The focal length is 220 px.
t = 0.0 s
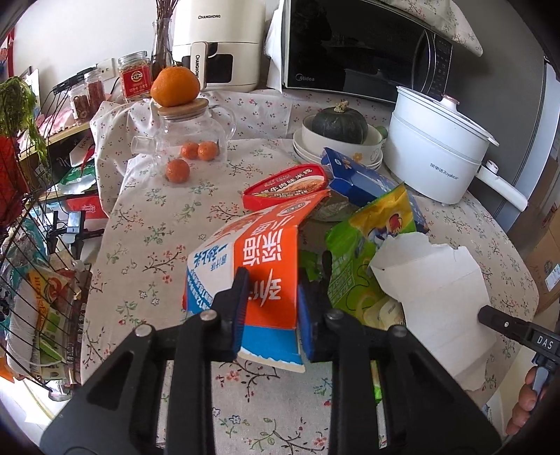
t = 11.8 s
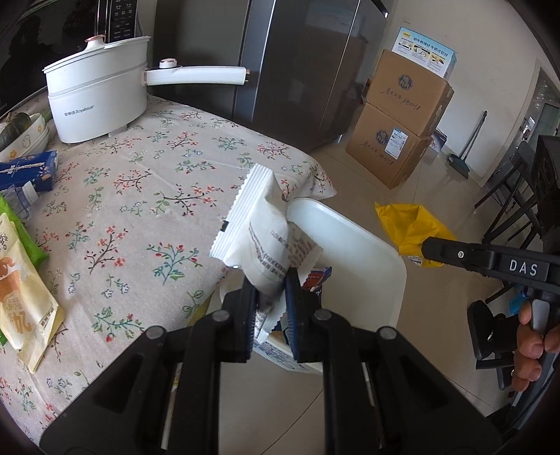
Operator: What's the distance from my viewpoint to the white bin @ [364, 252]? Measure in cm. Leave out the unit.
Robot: 33.8
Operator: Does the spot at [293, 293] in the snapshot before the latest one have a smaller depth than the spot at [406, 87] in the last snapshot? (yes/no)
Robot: yes
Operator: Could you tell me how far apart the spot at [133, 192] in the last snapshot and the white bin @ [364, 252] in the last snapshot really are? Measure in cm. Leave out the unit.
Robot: 35.7
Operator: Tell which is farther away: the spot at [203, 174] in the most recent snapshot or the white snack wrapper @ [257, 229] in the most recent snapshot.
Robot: spot at [203, 174] in the most recent snapshot
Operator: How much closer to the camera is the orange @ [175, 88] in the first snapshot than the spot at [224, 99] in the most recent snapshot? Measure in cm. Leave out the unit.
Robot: 24.8
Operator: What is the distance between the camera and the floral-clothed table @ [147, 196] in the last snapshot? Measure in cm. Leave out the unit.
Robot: 22.5
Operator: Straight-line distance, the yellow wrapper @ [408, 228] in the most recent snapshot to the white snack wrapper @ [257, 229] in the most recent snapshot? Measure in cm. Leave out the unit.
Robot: 15.6
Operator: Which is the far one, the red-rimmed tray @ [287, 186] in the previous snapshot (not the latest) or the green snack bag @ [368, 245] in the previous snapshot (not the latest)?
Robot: red-rimmed tray
